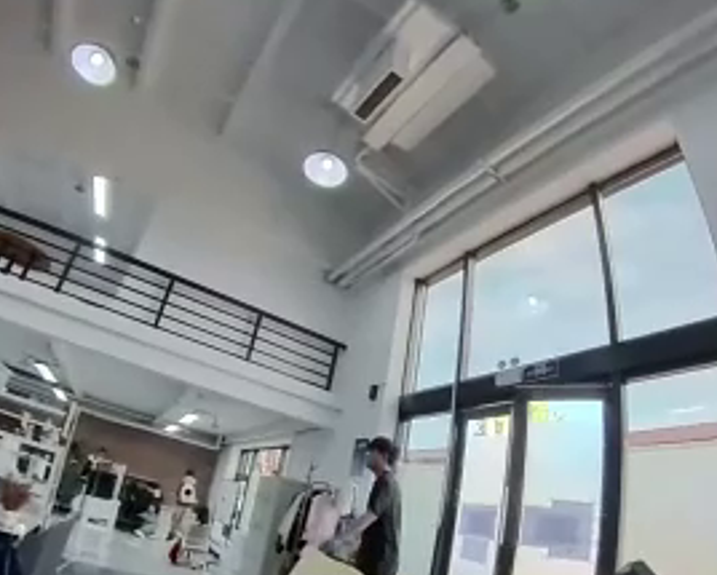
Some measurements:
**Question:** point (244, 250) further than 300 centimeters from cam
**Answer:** Yes

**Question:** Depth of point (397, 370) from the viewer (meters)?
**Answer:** About 4.876 meters.

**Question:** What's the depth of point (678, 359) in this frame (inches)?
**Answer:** About 96.7 inches from the camera.

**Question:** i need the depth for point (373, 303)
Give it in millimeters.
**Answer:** Point (373, 303) sits about 5798 millimeters away.

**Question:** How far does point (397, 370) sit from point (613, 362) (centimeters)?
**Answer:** Estimated: 256.7 centimeters.

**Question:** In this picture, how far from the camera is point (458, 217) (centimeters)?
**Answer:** Its depth is about 481.0 centimeters.

